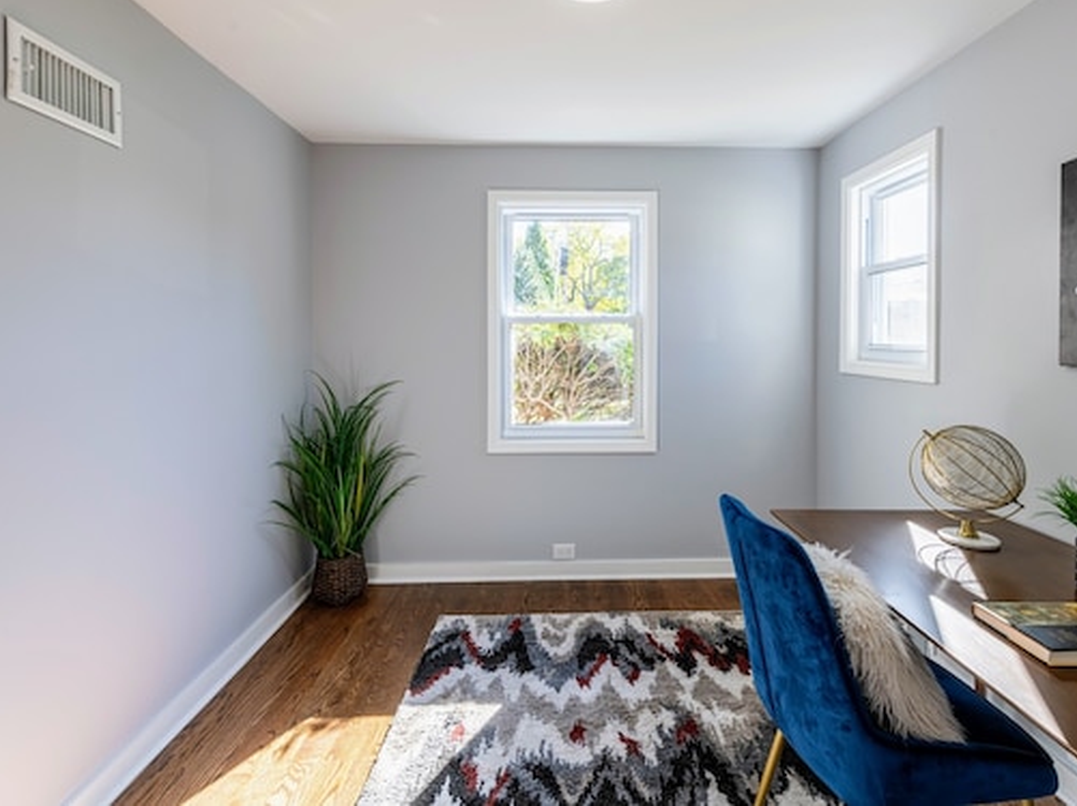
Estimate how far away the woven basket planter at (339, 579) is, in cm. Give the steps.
Opposite edges: (311, 580), (367, 579)
True size ≈ 29.2 cm
Size in the image = √((367 - 311)² + (580 - 579)²) = 56 px
Focal length ≈ 570 px
Distance = focal length × true size / size in the image = 570 × 29.2 / 56 = 297.2 cm
